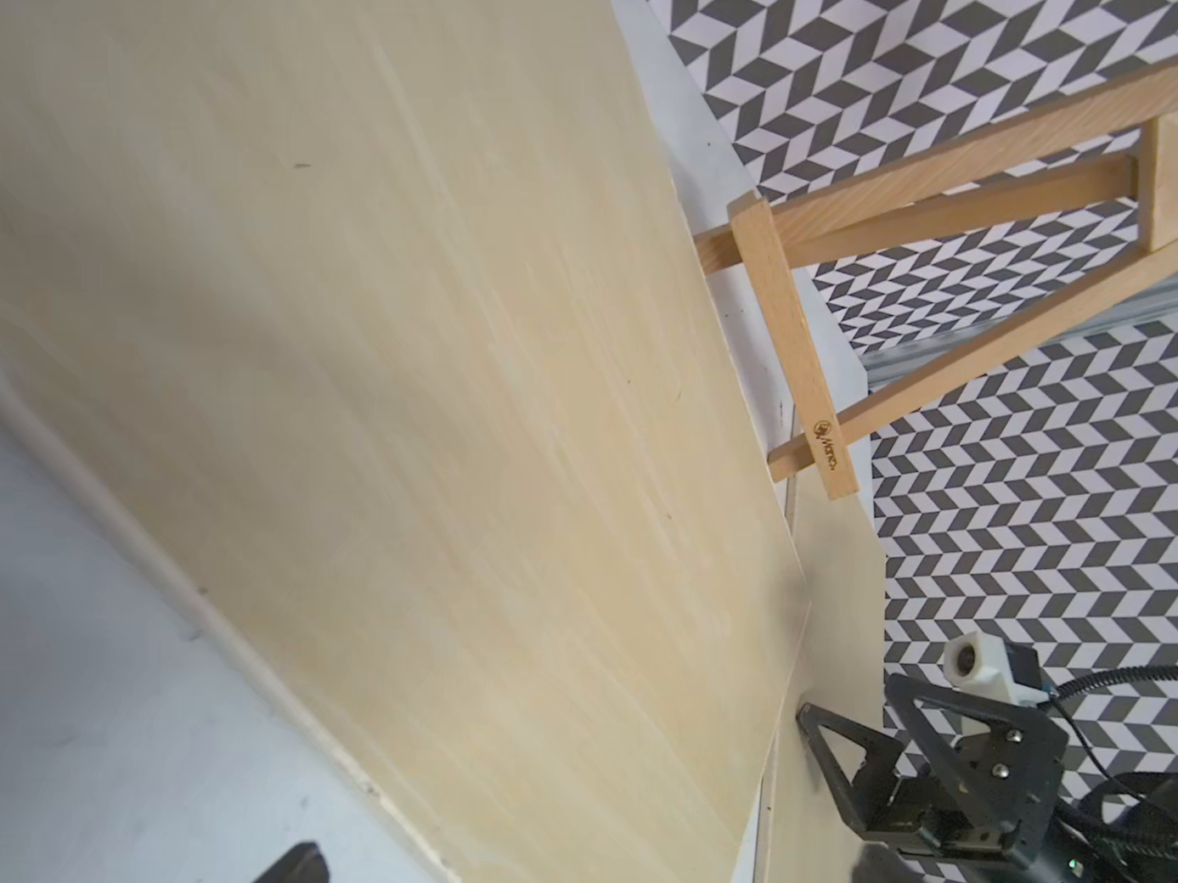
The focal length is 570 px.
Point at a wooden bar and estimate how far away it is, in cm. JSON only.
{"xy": [749, 210], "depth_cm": 29.9}
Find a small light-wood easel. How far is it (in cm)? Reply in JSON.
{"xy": [868, 214], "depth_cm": 30.5}
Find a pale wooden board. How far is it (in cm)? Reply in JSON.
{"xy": [285, 246], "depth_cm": 15.0}
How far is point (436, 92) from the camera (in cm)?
19.3
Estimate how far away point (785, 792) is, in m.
0.373
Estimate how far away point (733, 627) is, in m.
0.347
